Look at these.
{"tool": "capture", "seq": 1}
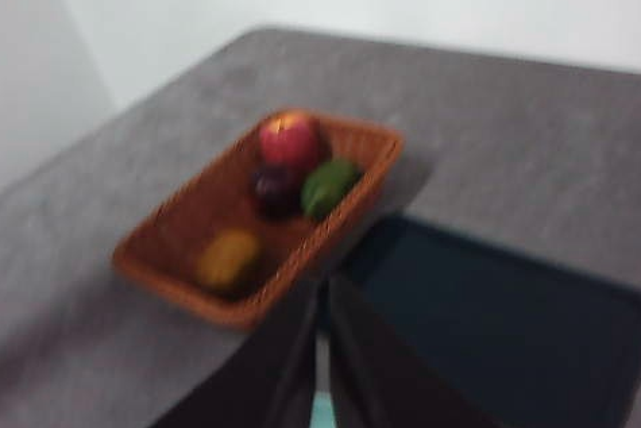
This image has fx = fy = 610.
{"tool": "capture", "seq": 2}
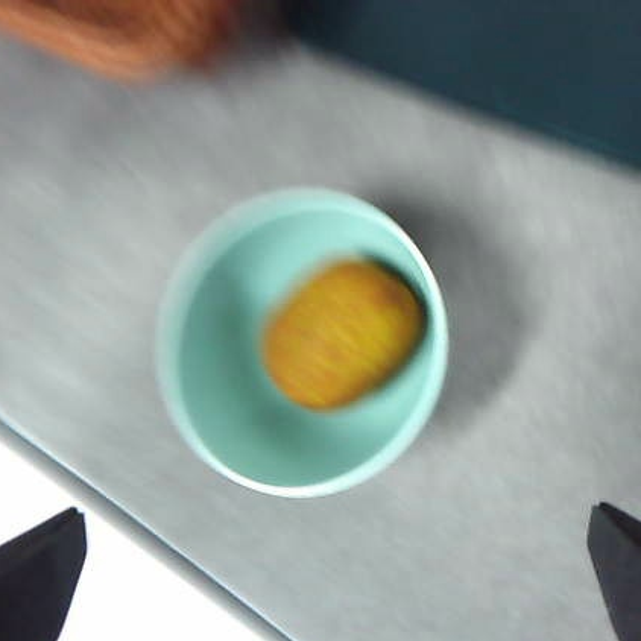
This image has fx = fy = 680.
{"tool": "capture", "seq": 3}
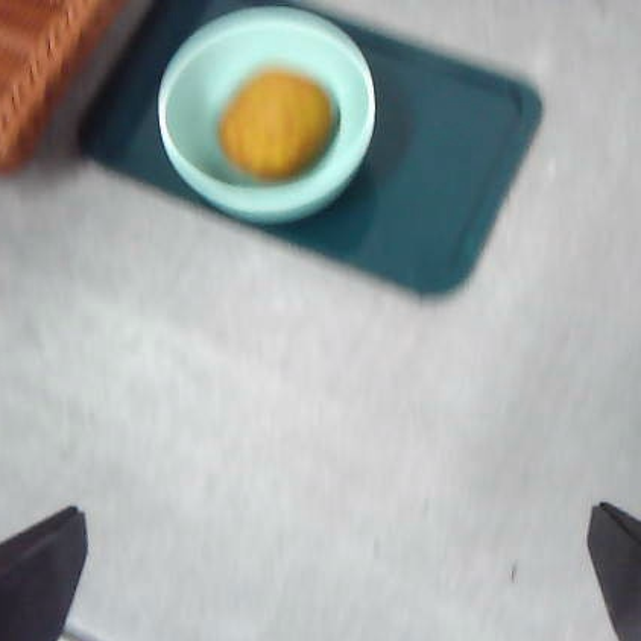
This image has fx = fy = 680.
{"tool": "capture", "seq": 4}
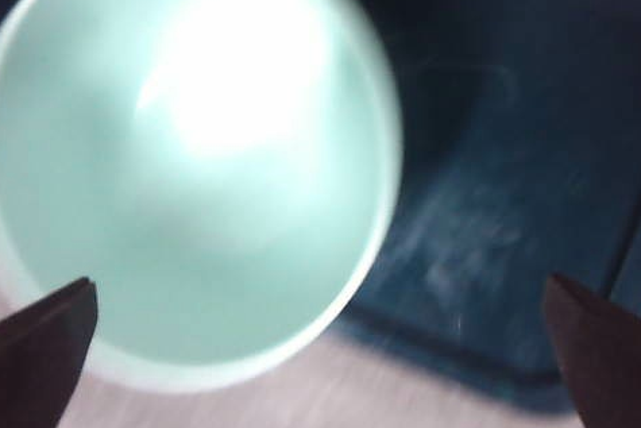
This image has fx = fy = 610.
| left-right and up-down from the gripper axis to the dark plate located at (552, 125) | Right: 2.9 in, then up: 0.4 in. |
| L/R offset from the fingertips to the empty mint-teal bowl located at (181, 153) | Left: 2.0 in. |
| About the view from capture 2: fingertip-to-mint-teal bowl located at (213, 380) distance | 7.5 in. |
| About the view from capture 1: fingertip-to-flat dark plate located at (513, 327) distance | 17.1 in. |
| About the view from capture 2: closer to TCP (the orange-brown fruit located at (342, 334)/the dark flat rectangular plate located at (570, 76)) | The orange-brown fruit. |
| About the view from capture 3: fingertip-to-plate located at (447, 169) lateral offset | Right: 2.7 in. |
